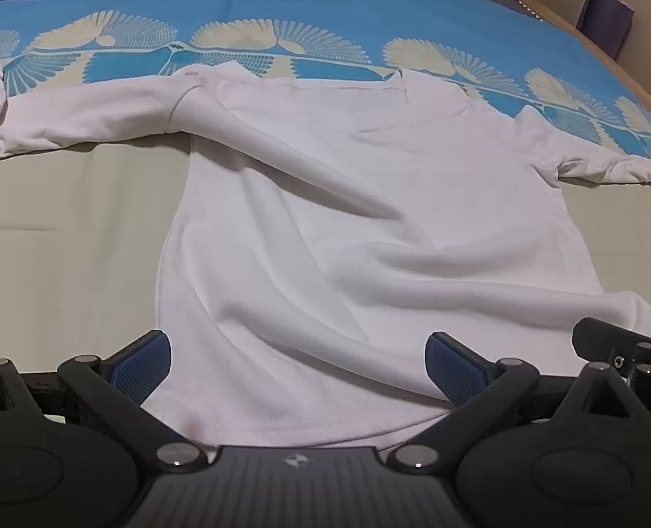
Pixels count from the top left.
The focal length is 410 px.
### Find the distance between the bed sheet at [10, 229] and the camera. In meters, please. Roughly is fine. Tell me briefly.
Around 0.27 metres.

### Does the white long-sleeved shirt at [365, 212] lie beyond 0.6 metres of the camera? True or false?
False.

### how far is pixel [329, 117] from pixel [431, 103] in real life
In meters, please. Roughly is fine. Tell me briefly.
About 0.17 metres.

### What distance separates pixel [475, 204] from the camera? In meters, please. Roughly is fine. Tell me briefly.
It's roughly 0.38 metres from the lens.

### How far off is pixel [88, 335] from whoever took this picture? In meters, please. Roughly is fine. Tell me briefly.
That's 0.23 metres.

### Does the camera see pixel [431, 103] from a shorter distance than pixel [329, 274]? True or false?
False.

